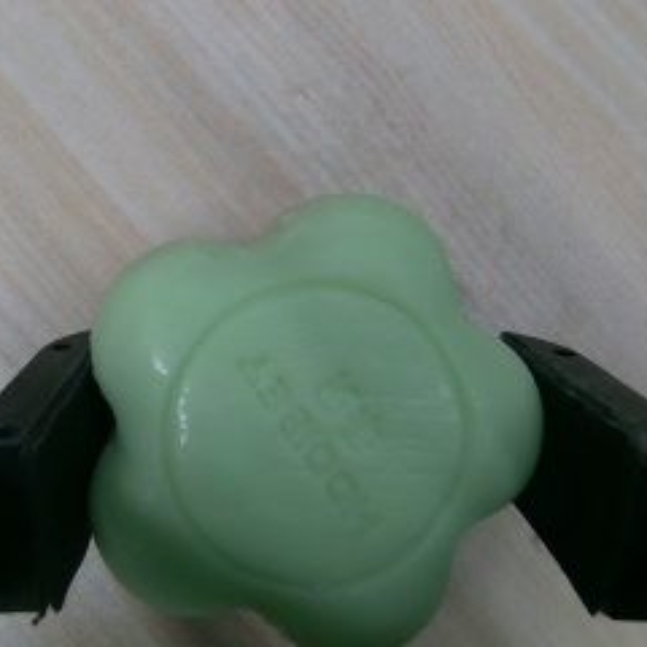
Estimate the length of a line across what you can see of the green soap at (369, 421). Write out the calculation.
Actual span ≈ 5.2 cm
Edges: (117, 421), (540, 421)
Span in pixels = 540 - 117 = 423 px
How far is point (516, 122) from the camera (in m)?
0.113
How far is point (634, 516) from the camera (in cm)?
6.6
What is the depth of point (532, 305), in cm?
11.3
